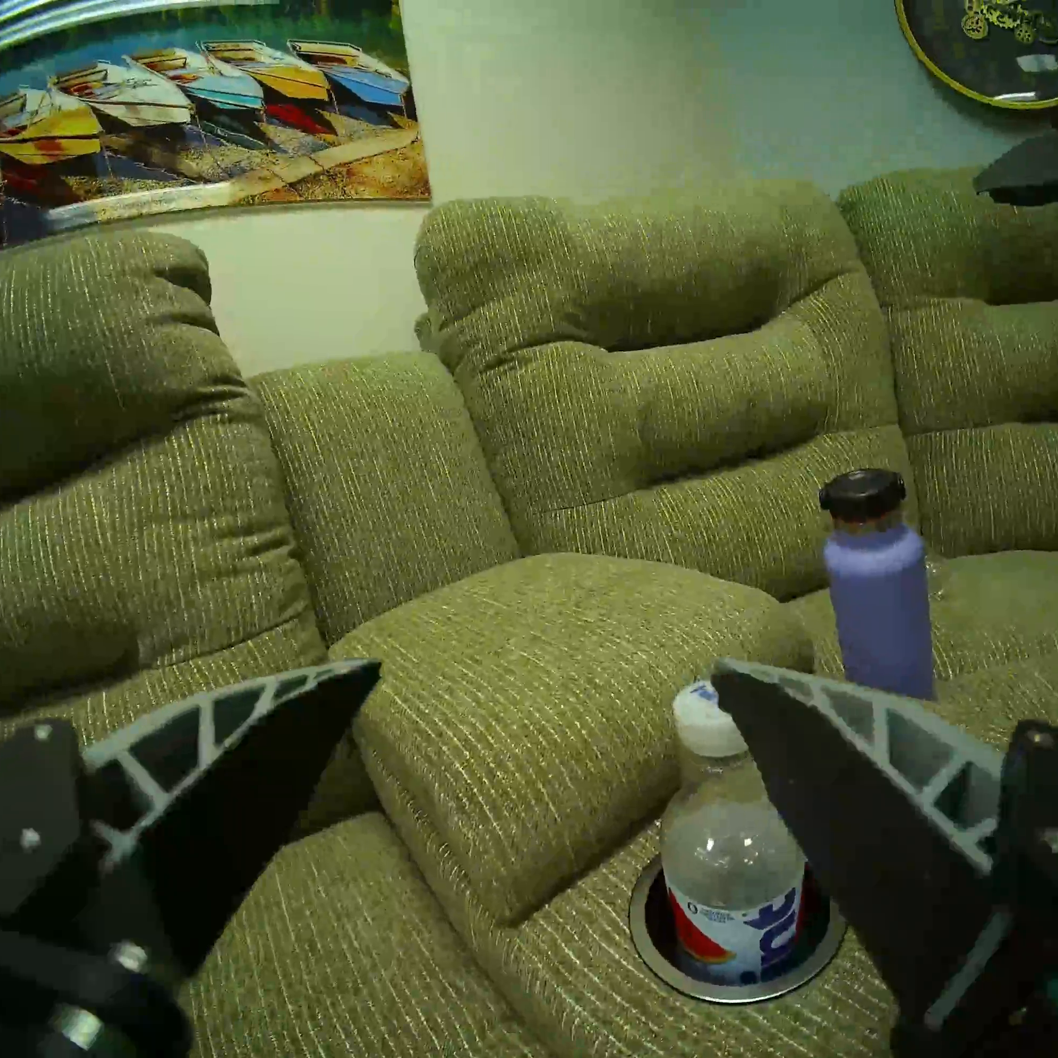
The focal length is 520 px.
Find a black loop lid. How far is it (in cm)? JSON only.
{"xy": [872, 494], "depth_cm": 33.7}
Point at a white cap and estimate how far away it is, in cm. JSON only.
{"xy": [706, 729], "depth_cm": 20.3}
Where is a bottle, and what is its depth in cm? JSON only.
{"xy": [872, 552], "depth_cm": 34.9}
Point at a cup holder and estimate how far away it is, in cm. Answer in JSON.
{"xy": [650, 912], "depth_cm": 24.7}
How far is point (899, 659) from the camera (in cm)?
36.8
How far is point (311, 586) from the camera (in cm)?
59.3
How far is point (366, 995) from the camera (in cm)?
26.5
